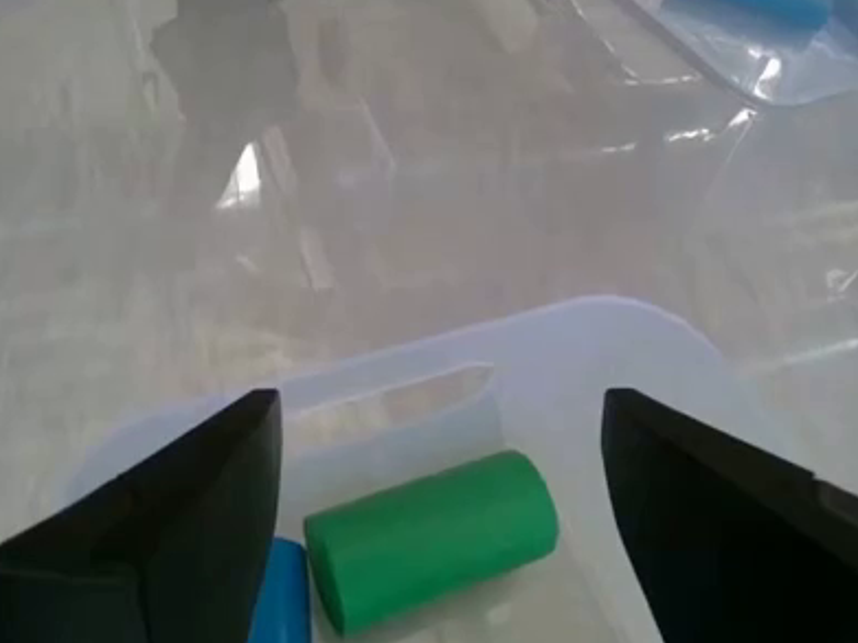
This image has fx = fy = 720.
Follow the gripper's pointing line: does it get within 2 centimeters of the green cylinder at [411, 543]? Return JSON.
=> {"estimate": false}
Tell me whether the jaws would still fall short of the green cylinder at [411, 543] once pushed 2 centimeters along their axis. Return JSON.
=> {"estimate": true}
